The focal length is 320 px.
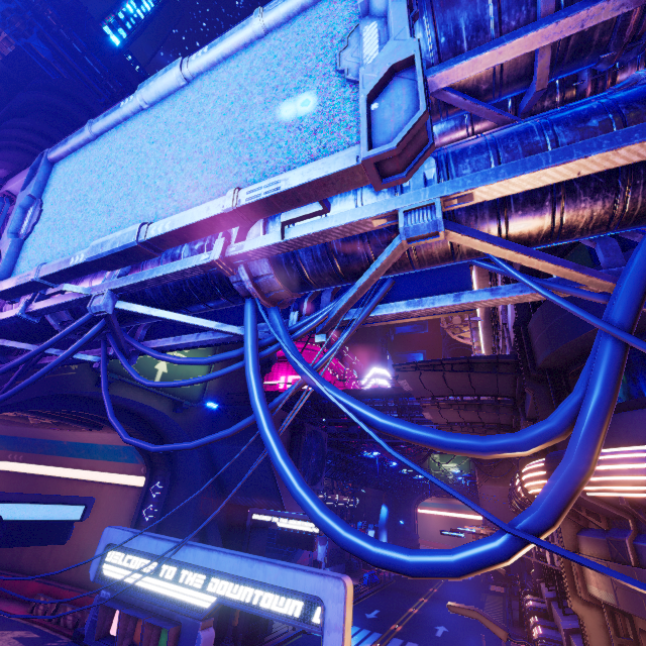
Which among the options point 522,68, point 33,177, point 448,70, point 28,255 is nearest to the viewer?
point 448,70

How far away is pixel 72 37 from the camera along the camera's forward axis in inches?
1245

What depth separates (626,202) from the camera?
3.04 metres

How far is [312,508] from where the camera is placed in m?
3.15

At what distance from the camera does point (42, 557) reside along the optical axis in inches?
939

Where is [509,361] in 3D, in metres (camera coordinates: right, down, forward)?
(5.89, 1.23, 10.21)

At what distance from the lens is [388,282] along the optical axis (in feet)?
16.5

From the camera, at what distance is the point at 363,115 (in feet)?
8.75

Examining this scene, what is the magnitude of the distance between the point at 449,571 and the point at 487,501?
1414 inches

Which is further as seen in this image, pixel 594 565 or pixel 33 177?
pixel 33 177

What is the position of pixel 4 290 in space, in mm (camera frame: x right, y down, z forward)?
(-4972, -512, 5043)

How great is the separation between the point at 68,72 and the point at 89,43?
346 centimetres

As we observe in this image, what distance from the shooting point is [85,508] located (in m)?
13.6

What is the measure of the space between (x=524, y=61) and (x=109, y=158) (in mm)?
6128

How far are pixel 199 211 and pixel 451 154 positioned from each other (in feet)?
9.24

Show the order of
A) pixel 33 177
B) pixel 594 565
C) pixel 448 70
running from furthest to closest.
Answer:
pixel 33 177 > pixel 448 70 > pixel 594 565

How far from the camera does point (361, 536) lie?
2885mm

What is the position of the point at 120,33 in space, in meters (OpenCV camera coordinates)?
(-43.94, -62.78, 70.12)

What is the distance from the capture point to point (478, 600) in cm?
3703

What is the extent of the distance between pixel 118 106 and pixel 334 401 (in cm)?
590

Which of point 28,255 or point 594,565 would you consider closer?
point 594,565

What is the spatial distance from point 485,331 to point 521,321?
7.57 m

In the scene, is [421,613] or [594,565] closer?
[594,565]
